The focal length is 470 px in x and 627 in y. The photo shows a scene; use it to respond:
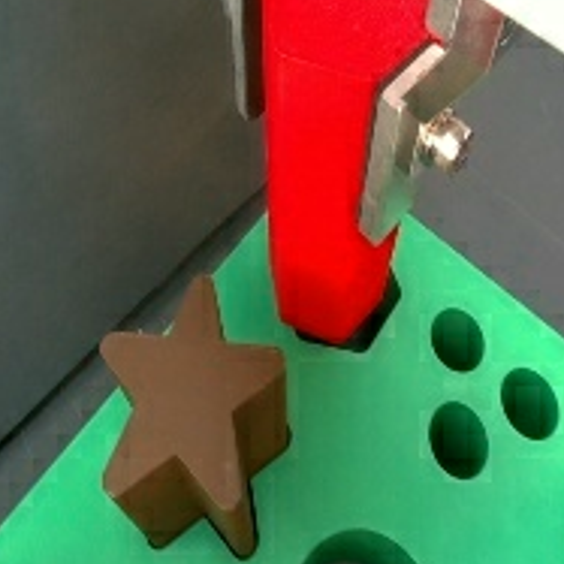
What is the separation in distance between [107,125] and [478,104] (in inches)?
9.54

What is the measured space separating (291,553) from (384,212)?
9.5cm

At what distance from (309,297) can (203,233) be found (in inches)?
4.60

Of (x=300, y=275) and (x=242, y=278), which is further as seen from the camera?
(x=242, y=278)

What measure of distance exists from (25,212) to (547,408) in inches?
9.36

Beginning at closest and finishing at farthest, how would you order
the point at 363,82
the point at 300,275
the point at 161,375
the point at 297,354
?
1. the point at 363,82
2. the point at 161,375
3. the point at 300,275
4. the point at 297,354

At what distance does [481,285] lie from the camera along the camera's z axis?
0.203m

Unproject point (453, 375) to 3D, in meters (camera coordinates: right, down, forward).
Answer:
(0.068, 0.028, 0.187)

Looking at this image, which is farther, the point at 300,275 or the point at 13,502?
the point at 13,502

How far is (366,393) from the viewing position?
0.185 m

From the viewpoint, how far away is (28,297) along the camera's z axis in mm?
226

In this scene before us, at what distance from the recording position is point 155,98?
0.247 meters

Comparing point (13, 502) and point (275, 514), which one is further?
point (13, 502)

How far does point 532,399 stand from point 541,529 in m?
0.045

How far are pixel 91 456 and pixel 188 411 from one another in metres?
0.069

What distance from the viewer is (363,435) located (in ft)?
0.585

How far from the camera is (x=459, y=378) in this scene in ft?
0.611

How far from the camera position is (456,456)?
0.202m

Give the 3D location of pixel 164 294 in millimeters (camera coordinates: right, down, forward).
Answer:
(-64, 5, 262)

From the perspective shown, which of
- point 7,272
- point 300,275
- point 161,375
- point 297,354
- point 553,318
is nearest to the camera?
point 161,375

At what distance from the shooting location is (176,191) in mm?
257

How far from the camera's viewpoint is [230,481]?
123 millimetres

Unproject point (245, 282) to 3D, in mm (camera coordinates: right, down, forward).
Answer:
(-16, 0, 207)
